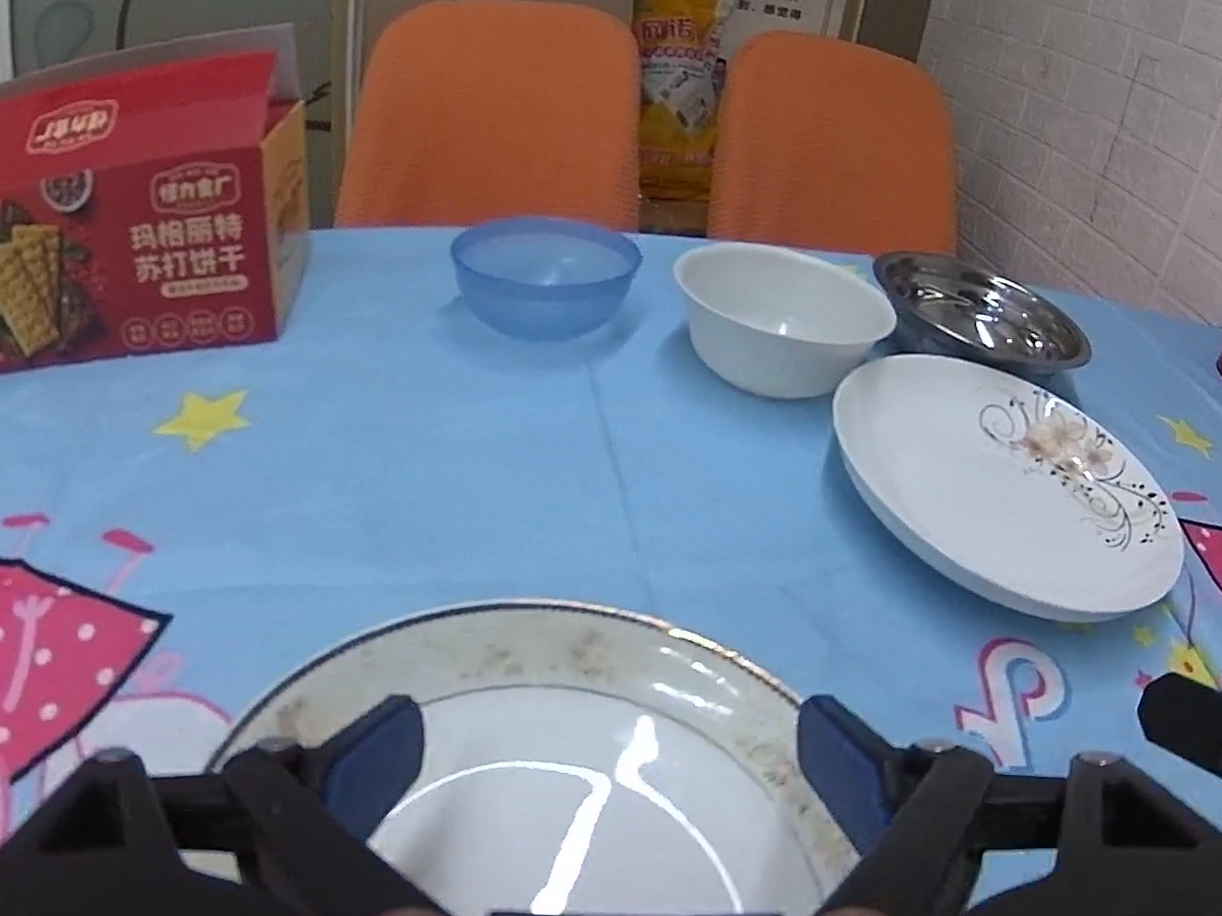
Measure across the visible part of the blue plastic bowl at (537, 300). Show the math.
True span ≈ 8.5 cm
Opposite edges: (456, 278), (632, 278)
Apparent span = 632 − 456 = 176 px
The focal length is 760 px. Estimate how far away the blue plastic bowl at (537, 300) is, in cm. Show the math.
Distance from the camera = focal length × true span / apparent span = 760 × 8.5 / 176 = 36.7 cm
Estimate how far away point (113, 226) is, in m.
0.28
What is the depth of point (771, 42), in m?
0.82
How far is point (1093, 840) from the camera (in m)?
0.07
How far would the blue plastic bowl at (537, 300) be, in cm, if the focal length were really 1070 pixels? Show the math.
Distance from the camera = focal length × true span / apparent span = 1070 × 8.5 / 176 = 51.7 cm
